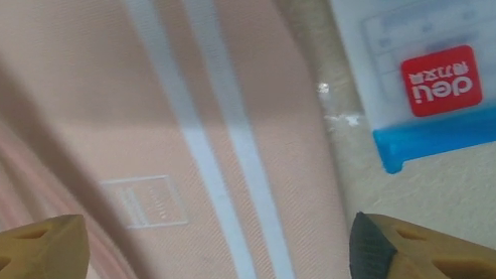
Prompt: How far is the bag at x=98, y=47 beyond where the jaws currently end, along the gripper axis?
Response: About 0.045 meters

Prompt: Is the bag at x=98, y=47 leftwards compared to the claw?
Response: Yep

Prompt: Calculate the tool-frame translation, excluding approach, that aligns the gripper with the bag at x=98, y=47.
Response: 0.038 meters to the left; 0.029 meters up

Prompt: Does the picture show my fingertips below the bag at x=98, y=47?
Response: Yep

